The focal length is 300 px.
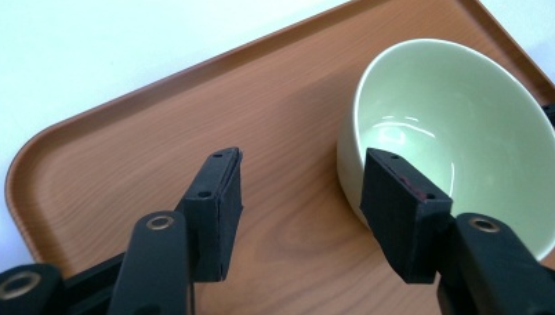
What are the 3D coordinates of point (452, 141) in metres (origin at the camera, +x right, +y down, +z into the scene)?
(0.117, -0.011, 0.201)

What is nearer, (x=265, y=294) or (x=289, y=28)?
(x=265, y=294)

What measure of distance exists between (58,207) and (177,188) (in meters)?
0.06

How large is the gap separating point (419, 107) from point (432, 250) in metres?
0.15

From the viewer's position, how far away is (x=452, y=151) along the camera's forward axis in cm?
20.2

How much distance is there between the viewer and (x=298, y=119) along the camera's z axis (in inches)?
7.98

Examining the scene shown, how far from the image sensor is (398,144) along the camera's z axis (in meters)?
0.21

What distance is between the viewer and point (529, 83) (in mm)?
270

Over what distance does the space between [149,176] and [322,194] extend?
0.10 m

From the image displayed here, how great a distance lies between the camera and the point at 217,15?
216mm

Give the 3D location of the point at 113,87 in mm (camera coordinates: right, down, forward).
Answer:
(-99, -42, 178)

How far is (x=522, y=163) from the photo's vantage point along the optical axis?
0.562 feet

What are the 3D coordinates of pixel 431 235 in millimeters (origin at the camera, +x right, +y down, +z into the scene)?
(38, 19, 75)

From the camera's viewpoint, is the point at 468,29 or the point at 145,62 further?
the point at 468,29

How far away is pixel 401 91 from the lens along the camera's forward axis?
0.19 meters

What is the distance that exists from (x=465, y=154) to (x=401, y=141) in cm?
4.1

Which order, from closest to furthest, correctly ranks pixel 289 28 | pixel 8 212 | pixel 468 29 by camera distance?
1. pixel 8 212
2. pixel 289 28
3. pixel 468 29

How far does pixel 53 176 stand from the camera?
15.3cm

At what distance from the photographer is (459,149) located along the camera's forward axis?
0.654 ft

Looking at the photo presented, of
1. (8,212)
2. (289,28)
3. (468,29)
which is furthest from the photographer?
(468,29)

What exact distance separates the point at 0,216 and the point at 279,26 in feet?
0.68

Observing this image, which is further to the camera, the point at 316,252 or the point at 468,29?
the point at 468,29

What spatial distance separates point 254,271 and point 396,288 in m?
0.09
